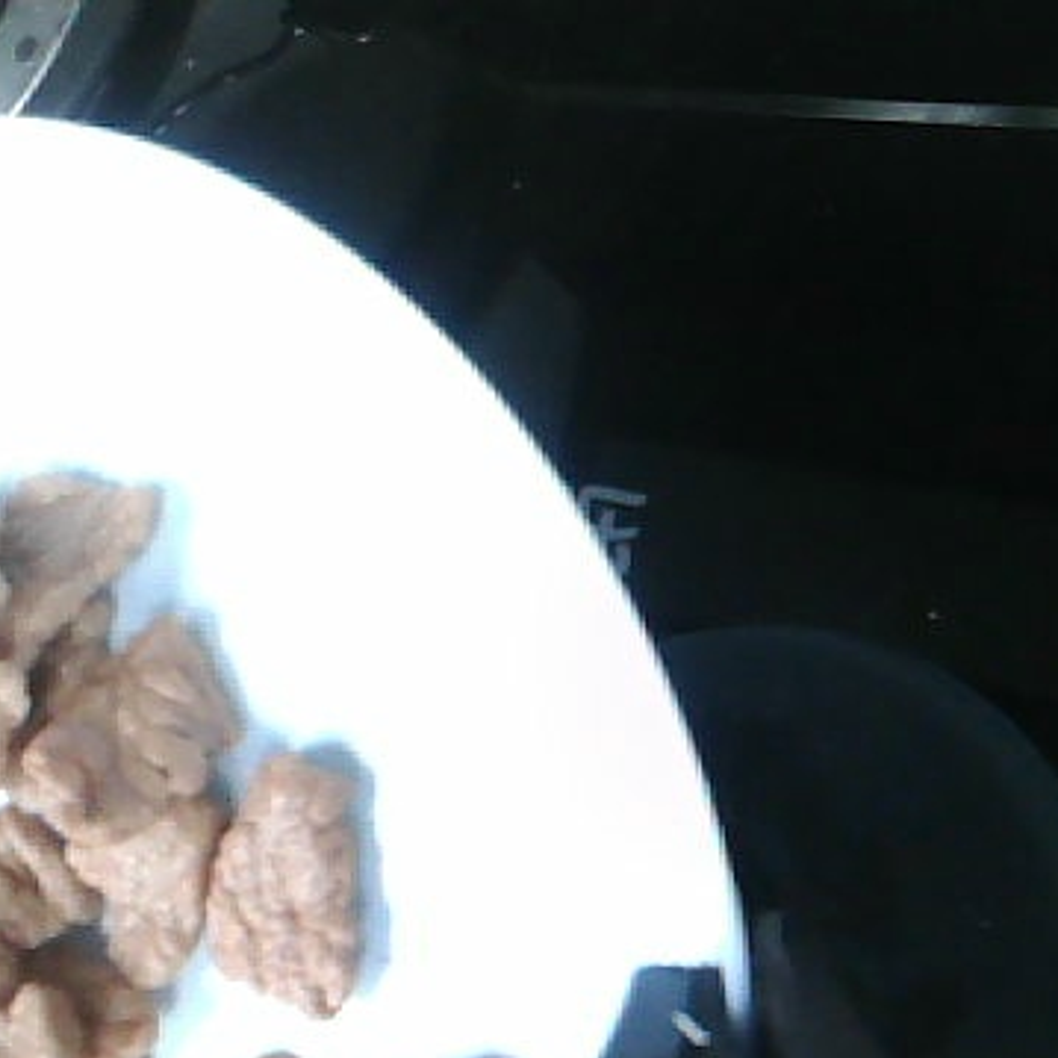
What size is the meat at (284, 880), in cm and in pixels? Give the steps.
Real size ≈ 2.4 cm
Edges: (284, 755), (284, 1000)
Apparent size = 1000 − 755 = 245 px
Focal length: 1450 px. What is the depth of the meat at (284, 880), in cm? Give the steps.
Distance = focal length × real size ÷ apparent size = 1450 × 2.4 ÷ 245 = 14.2 cm
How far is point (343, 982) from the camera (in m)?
0.141
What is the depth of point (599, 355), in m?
0.266
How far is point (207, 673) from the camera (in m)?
0.145
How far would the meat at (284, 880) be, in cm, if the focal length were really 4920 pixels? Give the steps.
Distance = focal length × real size ÷ apparent size = 4920 × 2.4 ÷ 245 = 48.2 cm
